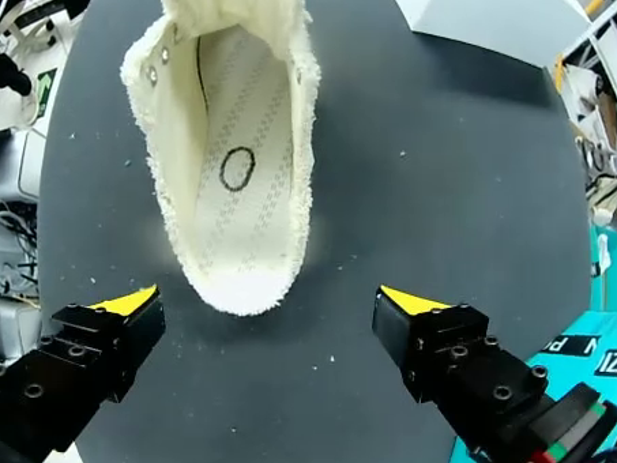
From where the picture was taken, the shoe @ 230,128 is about 18.7cm away.
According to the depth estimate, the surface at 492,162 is 24.0cm from the camera.
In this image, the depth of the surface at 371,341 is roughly 20.3cm.
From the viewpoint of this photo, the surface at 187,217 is 15.2cm away.
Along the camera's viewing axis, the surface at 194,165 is 16.5cm out.
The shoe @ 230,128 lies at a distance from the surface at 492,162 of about 24.8cm.
